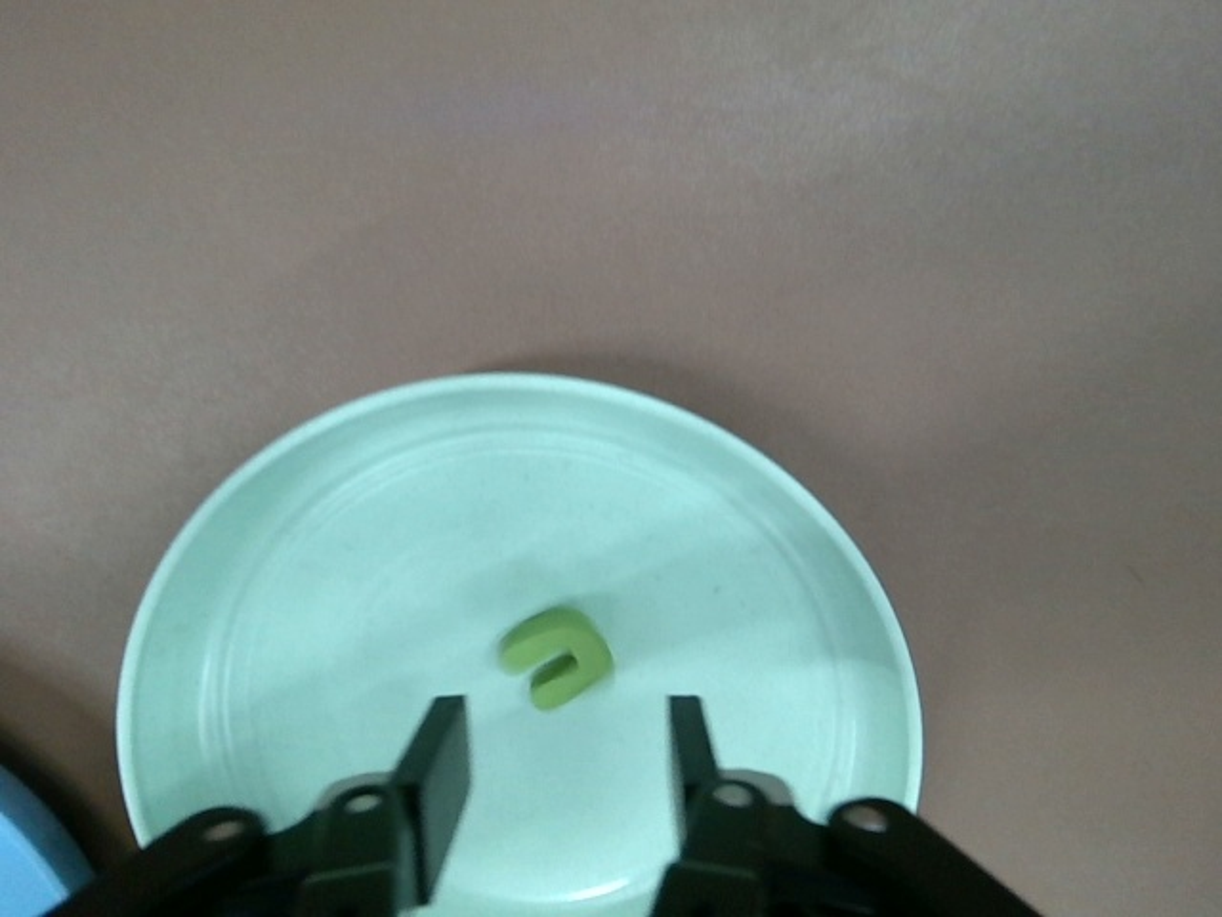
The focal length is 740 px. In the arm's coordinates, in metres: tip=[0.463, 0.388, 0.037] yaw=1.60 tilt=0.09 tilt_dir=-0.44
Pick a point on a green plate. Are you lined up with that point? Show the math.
Green plate: pixel (287, 612)
Where the gripper would land: (574, 681)
Error right in the picture ≈ -0.077 m
Error up in the picture ≈ 0.014 m
Picture right, in the arm's axes = (cos(yaw), sin(yaw)) = (cos(1.60), sin(1.60)) = (-0.029, 1.000)
Picture up, in the arm's axes = (-sin(yaw), cos(yaw)) = (-1.000, -0.029)
Move = error right × picture right + error up × picture up = -0.077 × (-0.029, 1.000) + 0.014 × (-1.000, -0.029) = (-0.012, -0.077) m
New position = tip + move = (0.463, 0.388) + (-0.012, -0.077) = (0.451, 0.311) m
Distance to move = √((-0.012)² + (-0.077)²) = 0.078 m
Lined up (within 0.02 m)? 0.078 ≥ 0.02, so no
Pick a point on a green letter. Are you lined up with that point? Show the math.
Green letter: pixel (558, 656)
Where the gripper would land: (574, 681)
Error right in the picture ≈ -0.005 m
Error up in the picture ≈ 0.002 m
Picture right, in the arm's axes = (cos(yaw), sin(yaw)) = (cos(1.60), sin(1.60)) = (-0.029, 1.000)
Picture up, in the arm's axes = (-sin(yaw), cos(yaw)) = (-1.000, -0.029)
Move = error right × picture right + error up × picture up = -0.005 × (-0.029, 1.000) + 0.002 × (-1.000, -0.029) = (-0.002, -0.005) m
New position = tip + move = (0.463, 0.388) + (-0.002, -0.005) = (0.461, 0.383) m
Distance to move = √((-0.002)² + (-0.005)²) = 0.005 m
Lined up (within 0.02 m)? 0.005 < 0.02, so yes
